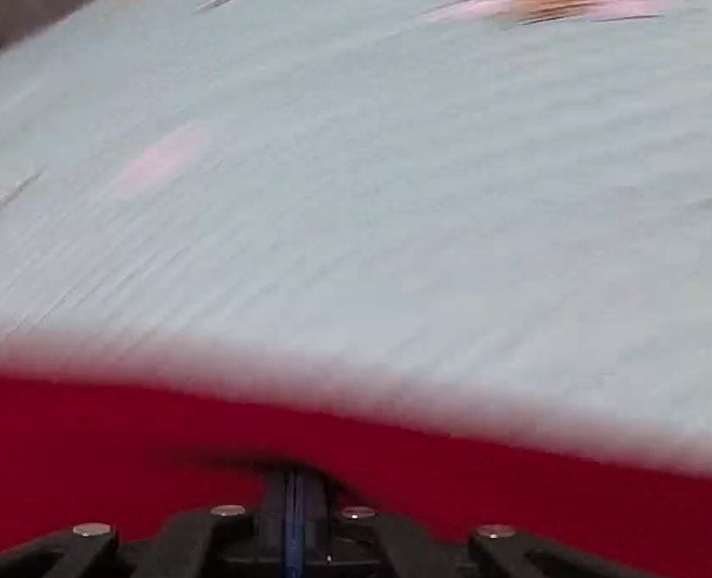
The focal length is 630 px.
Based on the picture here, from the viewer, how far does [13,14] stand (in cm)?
183.7

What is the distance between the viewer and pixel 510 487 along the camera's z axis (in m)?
0.121

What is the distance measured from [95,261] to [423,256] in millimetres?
166

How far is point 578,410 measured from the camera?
0.480 feet

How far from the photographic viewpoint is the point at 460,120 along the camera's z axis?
0.867 feet

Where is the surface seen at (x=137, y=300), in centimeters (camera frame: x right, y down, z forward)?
(-8.9, 0.4, 24.6)

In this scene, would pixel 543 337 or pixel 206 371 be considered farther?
pixel 206 371

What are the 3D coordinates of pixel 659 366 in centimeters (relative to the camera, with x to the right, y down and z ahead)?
(7.8, 1.8, 14.7)

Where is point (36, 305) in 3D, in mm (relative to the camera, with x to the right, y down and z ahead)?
(-152, 6, 274)

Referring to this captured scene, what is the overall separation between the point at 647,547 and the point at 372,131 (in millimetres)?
221

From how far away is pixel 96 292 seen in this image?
0.862 ft

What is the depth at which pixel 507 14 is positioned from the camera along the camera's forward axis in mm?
340

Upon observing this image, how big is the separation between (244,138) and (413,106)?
0.303 feet

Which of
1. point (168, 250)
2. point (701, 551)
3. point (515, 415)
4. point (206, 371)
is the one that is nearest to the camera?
point (701, 551)

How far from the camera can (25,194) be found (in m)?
0.396

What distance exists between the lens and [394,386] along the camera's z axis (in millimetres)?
171

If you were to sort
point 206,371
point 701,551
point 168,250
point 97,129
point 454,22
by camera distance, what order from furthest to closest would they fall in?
1. point 97,129
2. point 454,22
3. point 168,250
4. point 206,371
5. point 701,551

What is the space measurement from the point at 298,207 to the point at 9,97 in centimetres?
62.6

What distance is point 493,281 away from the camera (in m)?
0.189

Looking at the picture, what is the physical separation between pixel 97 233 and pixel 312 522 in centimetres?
24.7

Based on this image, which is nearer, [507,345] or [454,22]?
[507,345]

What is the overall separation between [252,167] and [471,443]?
19.8 cm

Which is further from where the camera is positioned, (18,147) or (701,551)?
(18,147)
